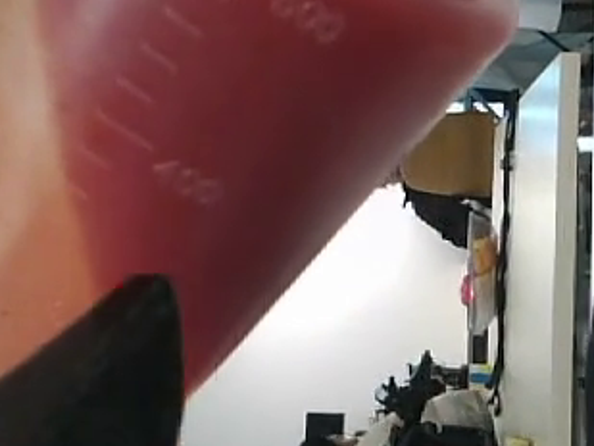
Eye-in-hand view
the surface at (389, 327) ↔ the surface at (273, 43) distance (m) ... 4.2
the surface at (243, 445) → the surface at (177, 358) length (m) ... 4.3
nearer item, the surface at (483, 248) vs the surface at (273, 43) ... surface at (273, 43)
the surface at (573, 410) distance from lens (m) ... 1.2
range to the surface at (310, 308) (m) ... 4.3
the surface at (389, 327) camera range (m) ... 4.2
